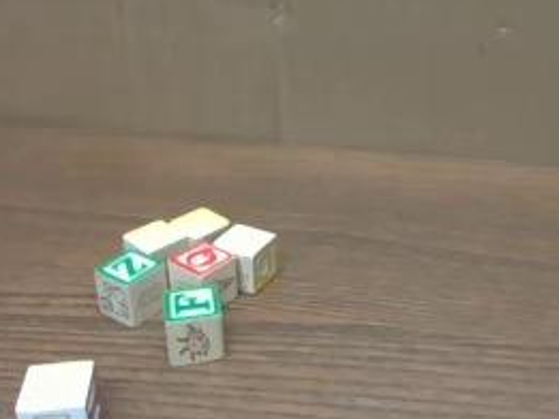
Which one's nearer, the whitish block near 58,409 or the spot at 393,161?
Pretty sure it's the whitish block near 58,409.

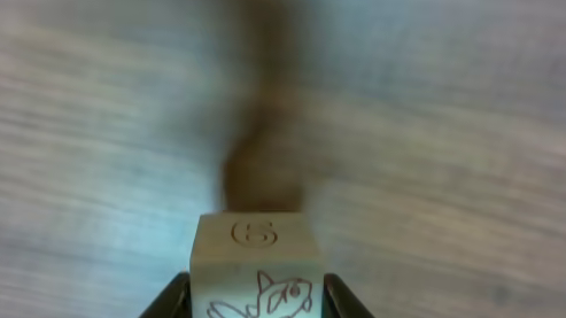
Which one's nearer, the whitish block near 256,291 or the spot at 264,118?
Pretty sure it's the whitish block near 256,291.

